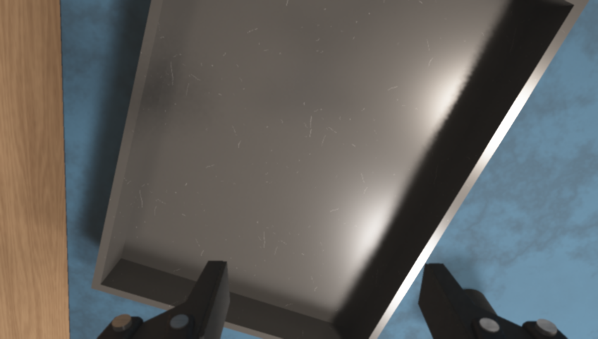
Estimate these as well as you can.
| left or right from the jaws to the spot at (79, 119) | left |
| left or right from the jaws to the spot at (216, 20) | left |
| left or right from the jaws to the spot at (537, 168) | right |
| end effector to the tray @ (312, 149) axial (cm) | 14.5 |
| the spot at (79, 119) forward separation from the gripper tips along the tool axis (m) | 0.149 |
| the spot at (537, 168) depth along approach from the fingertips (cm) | 14.8 |
